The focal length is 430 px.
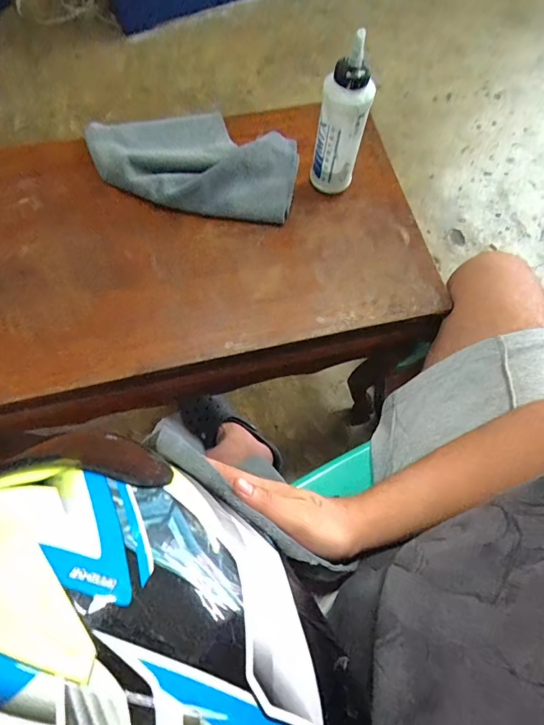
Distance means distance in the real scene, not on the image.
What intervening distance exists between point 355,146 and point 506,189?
98.7 cm

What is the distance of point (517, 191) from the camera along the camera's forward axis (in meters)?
1.296

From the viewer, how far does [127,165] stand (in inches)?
23.26

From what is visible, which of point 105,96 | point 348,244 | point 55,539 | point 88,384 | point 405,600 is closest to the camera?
point 55,539

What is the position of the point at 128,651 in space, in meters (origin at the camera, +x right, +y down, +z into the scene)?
(-0.070, 0.141, 0.208)

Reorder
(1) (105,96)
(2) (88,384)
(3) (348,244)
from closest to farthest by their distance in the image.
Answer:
(2) (88,384)
(3) (348,244)
(1) (105,96)

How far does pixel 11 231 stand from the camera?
1.928ft

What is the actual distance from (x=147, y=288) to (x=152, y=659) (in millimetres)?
442

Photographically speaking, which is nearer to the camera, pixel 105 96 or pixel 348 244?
pixel 348 244

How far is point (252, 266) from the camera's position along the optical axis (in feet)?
1.889

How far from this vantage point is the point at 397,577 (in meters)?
0.320

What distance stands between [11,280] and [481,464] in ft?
1.932

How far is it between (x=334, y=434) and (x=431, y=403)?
52.5 centimetres

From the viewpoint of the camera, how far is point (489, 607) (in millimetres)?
254

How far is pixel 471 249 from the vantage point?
121.4 centimetres

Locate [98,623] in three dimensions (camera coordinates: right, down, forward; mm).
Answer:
(-85, 128, 209)

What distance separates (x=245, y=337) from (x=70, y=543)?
0.341m

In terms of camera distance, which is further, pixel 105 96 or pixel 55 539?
pixel 105 96

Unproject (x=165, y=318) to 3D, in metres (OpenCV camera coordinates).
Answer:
(-0.137, -0.056, 0.549)

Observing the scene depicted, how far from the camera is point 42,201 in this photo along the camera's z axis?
60.2 cm

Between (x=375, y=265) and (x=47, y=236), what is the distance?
0.450m

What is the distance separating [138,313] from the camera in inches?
21.71

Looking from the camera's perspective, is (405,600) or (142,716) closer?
(142,716)
